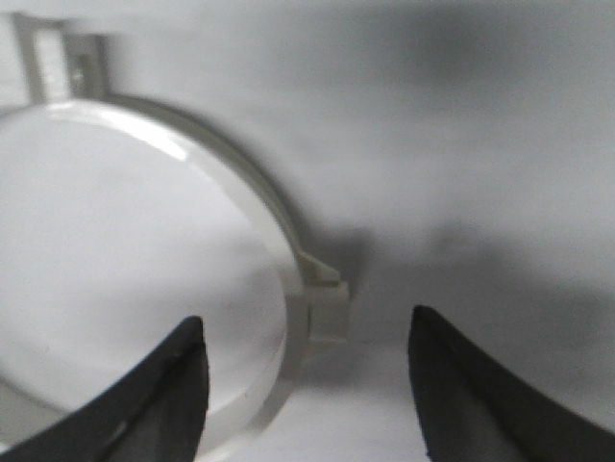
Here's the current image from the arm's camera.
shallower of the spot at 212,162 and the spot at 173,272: spot at 212,162
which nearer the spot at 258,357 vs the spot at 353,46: spot at 353,46
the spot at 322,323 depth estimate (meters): 0.13
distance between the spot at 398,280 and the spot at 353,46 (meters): 0.07
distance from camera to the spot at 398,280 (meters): 0.14
